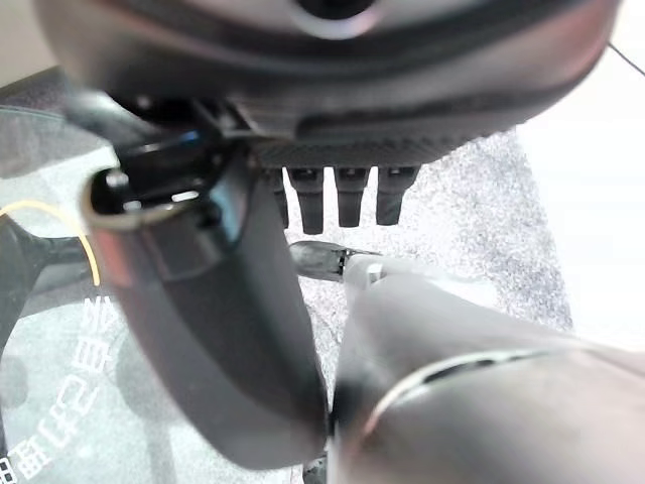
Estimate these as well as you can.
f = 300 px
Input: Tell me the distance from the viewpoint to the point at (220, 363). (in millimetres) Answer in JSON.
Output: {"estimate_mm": 66}
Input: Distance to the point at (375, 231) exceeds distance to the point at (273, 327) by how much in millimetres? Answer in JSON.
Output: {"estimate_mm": 445}
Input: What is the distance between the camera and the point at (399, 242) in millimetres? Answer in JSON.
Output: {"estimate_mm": 512}
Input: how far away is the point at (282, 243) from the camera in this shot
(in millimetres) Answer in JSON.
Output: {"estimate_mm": 72}
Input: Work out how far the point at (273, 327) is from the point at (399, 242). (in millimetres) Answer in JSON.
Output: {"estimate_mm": 466}
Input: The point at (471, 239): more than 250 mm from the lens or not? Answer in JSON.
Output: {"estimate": true}
